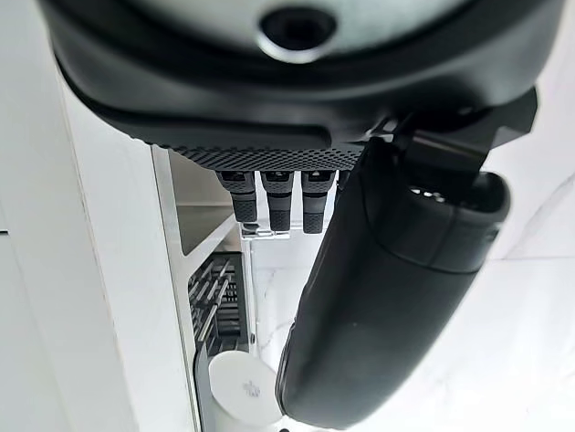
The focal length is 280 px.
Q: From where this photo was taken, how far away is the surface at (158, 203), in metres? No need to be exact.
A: The estimated depth of the surface at (158, 203) from the camera is 0.21 metres.
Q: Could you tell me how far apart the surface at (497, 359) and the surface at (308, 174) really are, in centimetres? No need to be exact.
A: The 3D distance between the surface at (497, 359) and the surface at (308, 174) comes to 96 centimetres.
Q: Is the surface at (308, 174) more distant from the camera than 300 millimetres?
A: No.
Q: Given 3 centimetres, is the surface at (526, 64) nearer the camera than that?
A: No.
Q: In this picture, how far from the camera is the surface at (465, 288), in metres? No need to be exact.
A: In this image, the depth of the surface at (465, 288) is roughly 0.07 metres.
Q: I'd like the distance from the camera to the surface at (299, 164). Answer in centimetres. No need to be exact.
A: In camera coordinates, the surface at (299, 164) has a depth of 10 centimetres.
